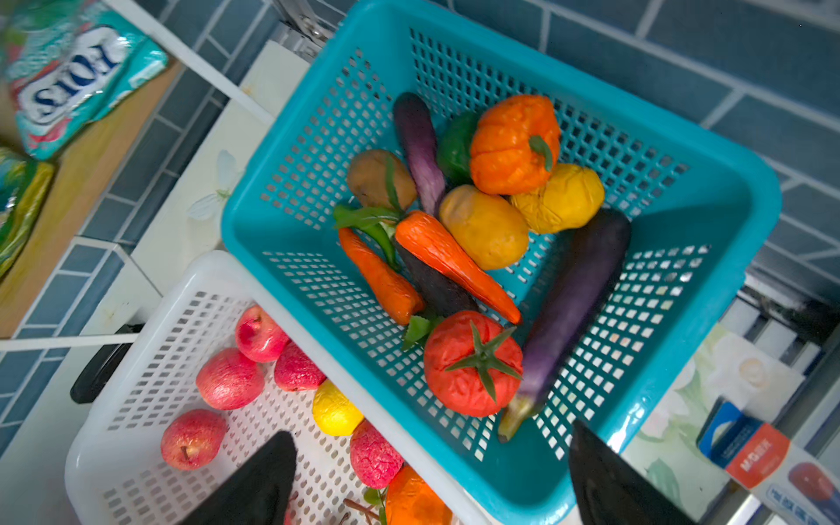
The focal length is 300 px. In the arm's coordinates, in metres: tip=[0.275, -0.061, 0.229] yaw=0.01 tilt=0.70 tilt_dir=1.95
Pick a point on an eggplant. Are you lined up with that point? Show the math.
Eggplant: at (587, 278)
Going straight down, the gripper lands at: (472, 381)
Offset right in the picture ≈ 0.091 m
Offset up in the picture ≈ 0.072 m
Picture right, in the arm's axes = (cos(yaw), sin(yaw)) = (cos(0.01), sin(0.01)) = (1.000, 0.010)
Picture up, in the arm's axes = (-sin(yaw), cos(yaw)) = (-0.010, 1.000)
Move = offset right × picture right + offset up × picture up = 0.091 × (1.000, 0.010) + 0.072 × (-0.010, 1.000) = (0.090, 0.073) m
Target = tip + move = (0.275, -0.061) + (0.090, 0.073) = (0.365, 0.012) m
Distance to move = √(0.090² + 0.073²) = 0.116 m
Lined up (within 0.02 m)? 0.116 ≥ 0.02, so no
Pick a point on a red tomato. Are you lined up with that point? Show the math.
Red tomato: at (459, 389)
Going straight down, the gripper lands at: (472, 381)
Offset right in the picture ≈ -0.009 m
Offset up in the picture ≈ -0.005 m
Picture right, in the arm's axes = (cos(yaw), sin(yaw)) = (cos(0.01), sin(0.01)) = (1.000, 0.010)
Picture up, in the arm's axes = (-sin(yaw), cos(yaw)) = (-0.010, 1.000)
Move = offset right × picture right + offset up × picture up = -0.009 × (1.000, 0.010) + (-0.005) × (-0.010, 1.000) = (-0.009, -0.005) m
Target = tip + move = (0.275, -0.061) + (-0.009, -0.005) = (0.266, -0.066) m
Distance to move = √((-0.009)² + (-0.005)²) = 0.010 m
Lined up (within 0.02 m)? 0.010 < 0.02, so yes
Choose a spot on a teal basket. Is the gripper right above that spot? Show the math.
Teal basket: at (695, 190)
Going straight down, the gripper lands at: (472, 381)
Offset right in the picture ≈ 0.156 m
Offset up in the picture ≈ 0.122 m
Picture right, in the arm's axes = (cos(yaw), sin(yaw)) = (cos(0.01), sin(0.01)) = (1.000, 0.010)
Picture up, in the arm's axes = (-sin(yaw), cos(yaw)) = (-0.010, 1.000)
Move = offset right × picture right + offset up × picture up = 0.156 × (1.000, 0.010) + 0.122 × (-0.010, 1.000) = (0.155, 0.124) m
Target = tip + move = (0.275, -0.061) + (0.155, 0.124) = (0.430, 0.063) m
Distance to move = √(0.155² + 0.124²) = 0.198 m
Lined up (within 0.02 m)? 0.198 ≥ 0.02, so no
